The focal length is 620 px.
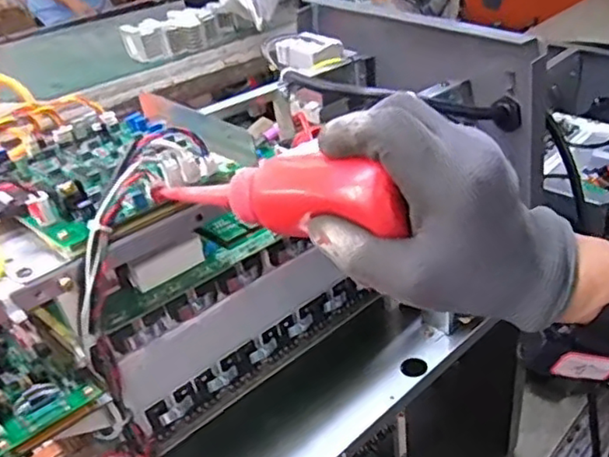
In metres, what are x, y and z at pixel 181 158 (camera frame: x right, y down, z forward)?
(-0.072, -0.041, 0.411)

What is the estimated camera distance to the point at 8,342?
0.41 m

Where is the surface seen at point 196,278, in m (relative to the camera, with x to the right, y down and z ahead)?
(-0.070, 0.036, 0.444)

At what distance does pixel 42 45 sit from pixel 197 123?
32.16 inches

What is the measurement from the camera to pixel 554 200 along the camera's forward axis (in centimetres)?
71.2

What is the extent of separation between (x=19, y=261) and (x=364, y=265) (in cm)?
20.6

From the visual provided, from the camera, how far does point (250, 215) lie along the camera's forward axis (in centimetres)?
34.2

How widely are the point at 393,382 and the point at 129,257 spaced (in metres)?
0.24

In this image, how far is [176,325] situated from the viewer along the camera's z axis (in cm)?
44.2

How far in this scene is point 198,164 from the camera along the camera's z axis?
1.372ft

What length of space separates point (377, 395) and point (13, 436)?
284mm

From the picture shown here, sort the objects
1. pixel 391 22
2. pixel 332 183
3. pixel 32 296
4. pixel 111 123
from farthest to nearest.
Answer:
1. pixel 391 22
2. pixel 111 123
3. pixel 32 296
4. pixel 332 183

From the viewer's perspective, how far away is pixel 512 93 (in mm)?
552

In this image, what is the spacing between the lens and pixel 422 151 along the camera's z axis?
0.895 feet

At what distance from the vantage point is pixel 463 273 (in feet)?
0.94

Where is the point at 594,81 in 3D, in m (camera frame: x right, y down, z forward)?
(0.574, -0.292, 1.173)

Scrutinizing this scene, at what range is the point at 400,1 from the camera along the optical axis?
1247 millimetres

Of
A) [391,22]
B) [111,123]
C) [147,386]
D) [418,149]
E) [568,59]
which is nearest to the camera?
[418,149]

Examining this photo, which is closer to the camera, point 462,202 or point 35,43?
point 462,202

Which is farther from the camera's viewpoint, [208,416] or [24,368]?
[208,416]

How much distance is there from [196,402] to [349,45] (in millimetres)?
393

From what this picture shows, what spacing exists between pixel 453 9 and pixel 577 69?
0.956 feet

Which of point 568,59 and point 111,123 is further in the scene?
point 568,59
